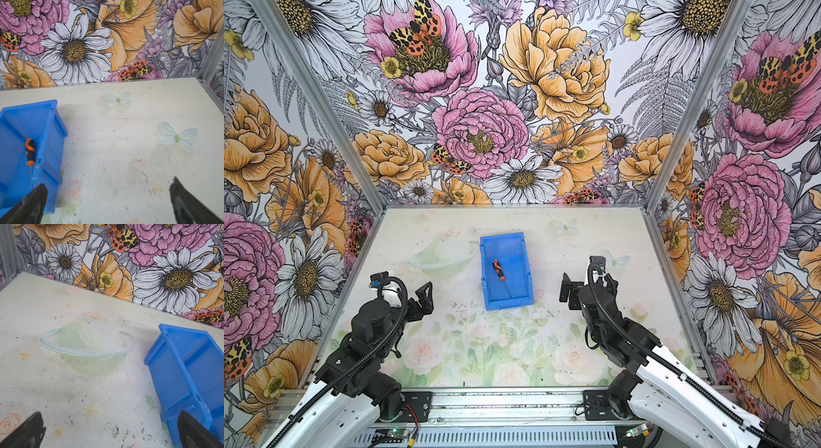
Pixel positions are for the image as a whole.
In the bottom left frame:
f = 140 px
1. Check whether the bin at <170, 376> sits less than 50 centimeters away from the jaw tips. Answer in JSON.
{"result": true}
